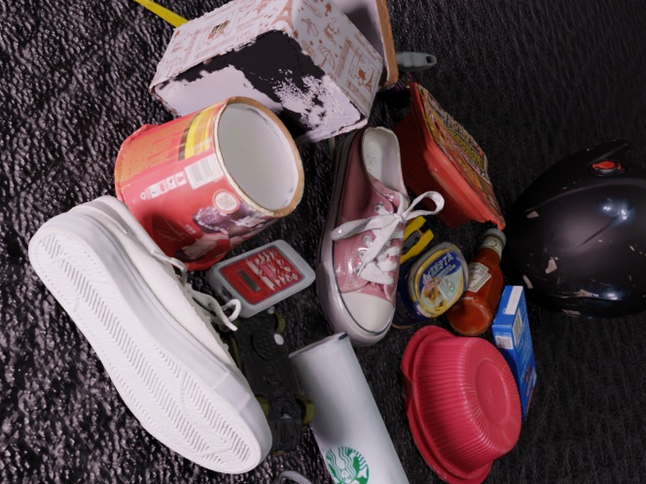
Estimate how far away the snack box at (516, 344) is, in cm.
114.2
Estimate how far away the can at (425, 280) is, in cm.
104.8
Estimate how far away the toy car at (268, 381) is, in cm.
78.2
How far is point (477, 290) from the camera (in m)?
1.13
